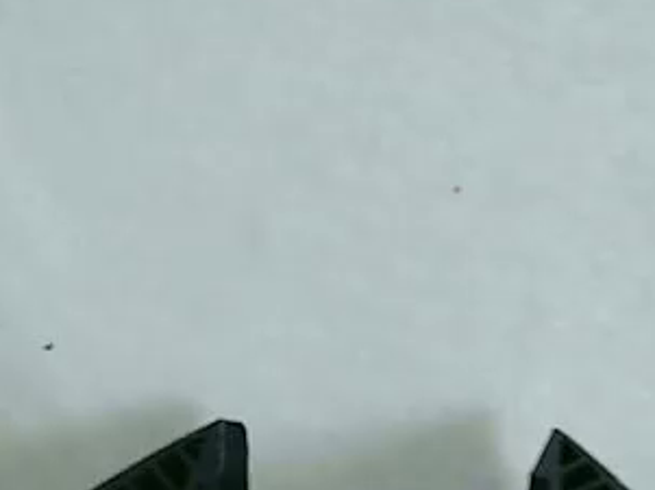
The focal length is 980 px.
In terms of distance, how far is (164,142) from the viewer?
129 millimetres

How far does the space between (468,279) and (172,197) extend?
0.041 meters

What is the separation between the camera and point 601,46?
13.3 centimetres

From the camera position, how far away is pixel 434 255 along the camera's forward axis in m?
0.131

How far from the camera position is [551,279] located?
0.132 m

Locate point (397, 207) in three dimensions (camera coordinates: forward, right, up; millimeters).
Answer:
(131, 9, 5)

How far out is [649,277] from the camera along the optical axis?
133 millimetres

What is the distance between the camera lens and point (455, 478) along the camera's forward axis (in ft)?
0.431

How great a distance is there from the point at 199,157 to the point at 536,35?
0.047 m

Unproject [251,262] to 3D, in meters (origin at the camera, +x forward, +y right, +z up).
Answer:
(0.130, -0.010, -0.002)

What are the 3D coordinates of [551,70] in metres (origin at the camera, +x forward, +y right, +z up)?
(0.133, 0.030, 0.023)

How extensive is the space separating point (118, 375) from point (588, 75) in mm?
74

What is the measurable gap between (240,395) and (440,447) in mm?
28

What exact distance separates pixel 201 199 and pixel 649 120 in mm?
60

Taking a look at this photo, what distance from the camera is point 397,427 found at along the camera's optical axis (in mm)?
131

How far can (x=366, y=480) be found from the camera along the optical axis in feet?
0.428

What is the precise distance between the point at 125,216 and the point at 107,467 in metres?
0.033

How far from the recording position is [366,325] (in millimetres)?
131
